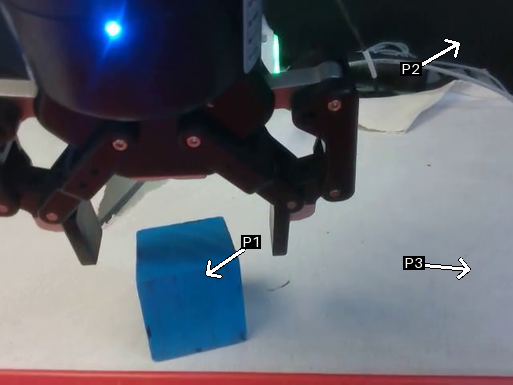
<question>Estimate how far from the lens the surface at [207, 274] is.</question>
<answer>~23.5 cm</answer>
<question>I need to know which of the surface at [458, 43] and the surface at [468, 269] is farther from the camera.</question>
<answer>the surface at [458, 43]</answer>
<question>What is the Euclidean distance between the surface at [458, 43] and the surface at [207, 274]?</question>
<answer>~68.2 cm</answer>
